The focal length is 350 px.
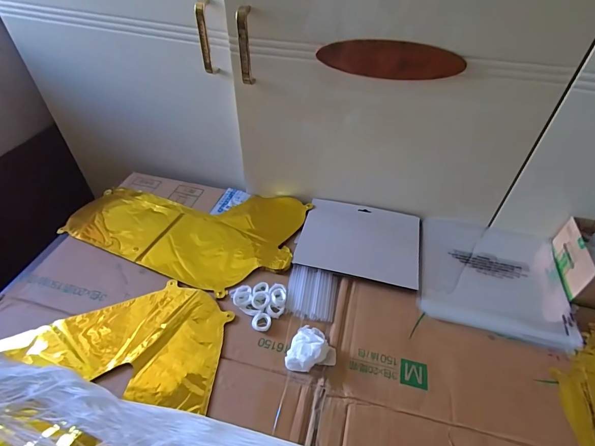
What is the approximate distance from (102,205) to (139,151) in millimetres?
447

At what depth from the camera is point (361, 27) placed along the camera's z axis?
1.107 meters

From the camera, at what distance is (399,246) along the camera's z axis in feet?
1.922

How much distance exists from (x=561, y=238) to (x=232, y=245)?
549 millimetres

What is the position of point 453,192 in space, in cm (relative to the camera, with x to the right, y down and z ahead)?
(30.9, -6.1, 69.4)

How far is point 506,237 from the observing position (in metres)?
0.858

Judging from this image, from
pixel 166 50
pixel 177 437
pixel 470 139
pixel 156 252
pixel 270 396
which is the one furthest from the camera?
pixel 166 50

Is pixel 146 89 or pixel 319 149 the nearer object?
pixel 319 149

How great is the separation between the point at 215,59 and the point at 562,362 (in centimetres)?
65.4

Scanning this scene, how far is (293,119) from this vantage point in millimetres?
717

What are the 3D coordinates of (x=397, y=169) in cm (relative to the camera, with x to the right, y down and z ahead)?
(21.2, -11.3, 74.1)

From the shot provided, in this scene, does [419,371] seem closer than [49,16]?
Yes

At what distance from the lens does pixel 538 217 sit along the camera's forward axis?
78.0 cm

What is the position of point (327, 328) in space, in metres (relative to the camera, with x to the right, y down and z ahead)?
(0.042, 0.148, 0.488)

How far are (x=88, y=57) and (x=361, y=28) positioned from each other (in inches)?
30.90

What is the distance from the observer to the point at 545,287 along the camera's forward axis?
60.7cm

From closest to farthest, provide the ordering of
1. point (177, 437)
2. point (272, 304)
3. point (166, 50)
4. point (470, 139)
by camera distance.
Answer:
point (177, 437) → point (272, 304) → point (470, 139) → point (166, 50)

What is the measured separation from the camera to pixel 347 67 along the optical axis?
19.60 inches

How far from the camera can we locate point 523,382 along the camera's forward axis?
1.450 ft

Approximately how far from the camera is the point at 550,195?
2.480 ft

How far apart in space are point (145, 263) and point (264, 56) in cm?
41.8

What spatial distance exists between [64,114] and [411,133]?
0.817 metres

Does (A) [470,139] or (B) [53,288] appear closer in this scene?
(B) [53,288]
